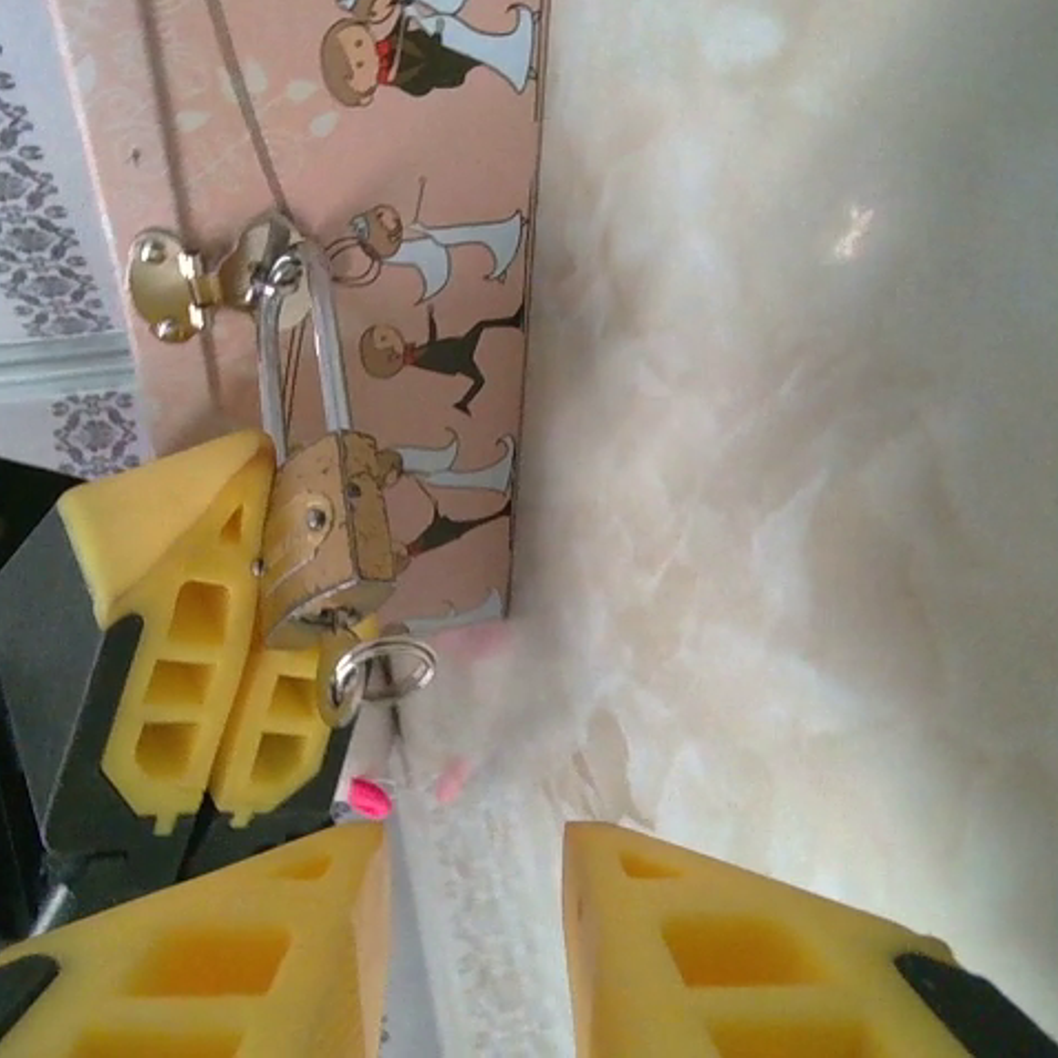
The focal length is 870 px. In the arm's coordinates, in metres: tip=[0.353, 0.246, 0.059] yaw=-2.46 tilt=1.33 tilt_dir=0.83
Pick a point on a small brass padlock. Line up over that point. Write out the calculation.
Small brass padlock: pixel (330, 534)
Going straight down, the gripper lands at: (872, 774)
Offset right in the picture ≈ -0.054 m
Offset up in the picture ≈ 0.010 m
Picture right, in the arm's axes = (cos(yaw), sin(yaw)) = (cos(-2.46), sin(-2.46)) = (-0.777, -0.630)
Picture up, in the arm's axes = (-sin(yaw), cos(yaw)) = (0.630, -0.777)
Move = offset right × picture right + offset up × picture up = -0.054 × (-0.777, -0.630) + 0.010 × (0.630, -0.777) = (0.048, 0.026) m
Goal = tip + move = (0.353, 0.246) + (0.048, 0.026) = (0.401, 0.272) m
Length of the move = √(0.048² + 0.026²) = 0.055 m
Lined up to begin with (within 0.02 m)? 0.055 ≥ 0.02, so no
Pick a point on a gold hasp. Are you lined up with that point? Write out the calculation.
Gold hasp: pixel (195, 277)
Going straight down, the gripper lands at: (872, 774)
Offset right in the picture ≈ -0.111 m
Offset up in the picture ≈ 0.031 m
Picture right, in the arm's axes = (cos(yaw), sin(yaw)) = (cos(-2.46), sin(-2.46)) = (-0.777, -0.630)
Picture up, in the arm's axes = (-sin(yaw), cos(yaw)) = (0.630, -0.777)
Move = offset right × picture right + offset up × picture up = -0.111 × (-0.777, -0.630) + 0.031 × (0.630, -0.777) = (0.106, 0.046) m
Goal = tip + move = (0.353, 0.246) + (0.106, 0.046) = (0.459, 0.292) m
Length of the move = √(0.106² + 0.046²) = 0.116 m
Lined up (within 0.02 m)? 0.116 ≥ 0.02, so no
